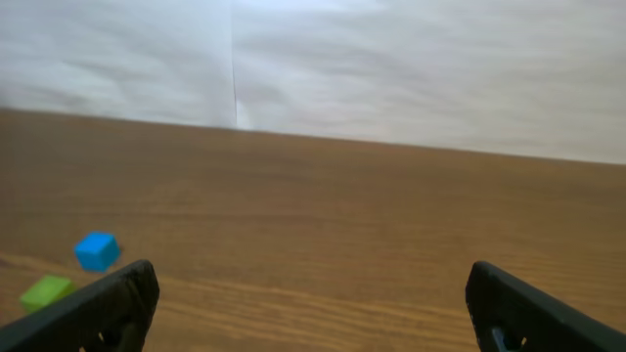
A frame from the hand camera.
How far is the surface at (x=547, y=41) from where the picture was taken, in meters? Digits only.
0.504
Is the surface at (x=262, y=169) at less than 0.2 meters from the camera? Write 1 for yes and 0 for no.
0
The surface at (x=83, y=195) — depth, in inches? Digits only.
17.4
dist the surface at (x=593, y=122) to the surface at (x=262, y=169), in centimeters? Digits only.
58.2
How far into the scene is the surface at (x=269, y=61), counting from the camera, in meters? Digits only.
0.584
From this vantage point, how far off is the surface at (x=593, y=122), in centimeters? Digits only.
55.8
